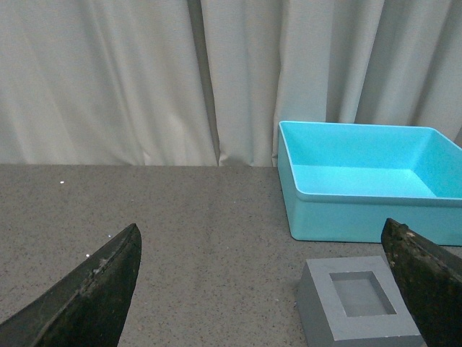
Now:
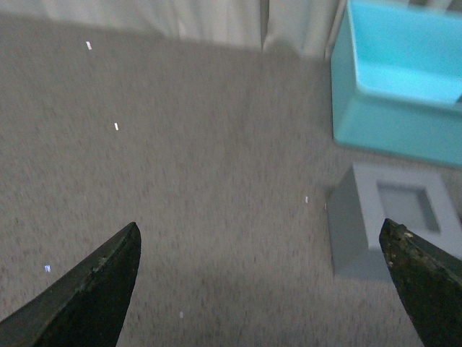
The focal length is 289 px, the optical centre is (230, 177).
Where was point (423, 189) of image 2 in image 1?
[371, 275]
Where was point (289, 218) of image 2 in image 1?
[263, 324]
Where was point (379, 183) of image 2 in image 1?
[332, 276]
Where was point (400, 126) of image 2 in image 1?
[343, 219]
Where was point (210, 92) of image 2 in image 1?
[176, 211]
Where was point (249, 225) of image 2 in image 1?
[225, 339]
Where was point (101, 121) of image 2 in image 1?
[73, 254]
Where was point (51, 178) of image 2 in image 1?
hidden
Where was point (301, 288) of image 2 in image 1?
out of view
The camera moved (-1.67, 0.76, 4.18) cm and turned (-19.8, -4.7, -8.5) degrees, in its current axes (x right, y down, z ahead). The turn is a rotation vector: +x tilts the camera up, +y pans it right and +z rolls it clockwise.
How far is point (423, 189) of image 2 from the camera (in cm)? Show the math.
Same point in image 1: (371, 275)
Lens distortion: small
Corrected for the turn = (371, 275) rotated by (19.8, 4.7, 8.5) degrees = (382, 194)
Shift in x = 382 - 423 = -41 px
Pixels from centre = 382 - 230 = 152 px
Depth = (focal length · move right - pixels from centre · move ahead) / shift = (289 · (-1.67) - 152 · 4.18) / (-41) = (-482.63 - 635.36) / (-41) = -1117.99 / (-41) = 27.3 cm
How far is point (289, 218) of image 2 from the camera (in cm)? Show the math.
Same point in image 1: (263, 324)
Lens distortion: small
Corrected for the turn = (263, 324) rotated by (19.8, 4.7, 8.5) degrees = (270, 219)
Shift in x = 270 - 289 = -19 px
Pixels from centre = 270 - 230 = 40 px
Depth = (focal length · move right - pixels from centre · move ahead) / shift = (289 · (-1.67) - 40 · 4.18) / (-19) = (-482.63 - 167.2) / (-19) = -649.83 / (-19) = 34.2 cm
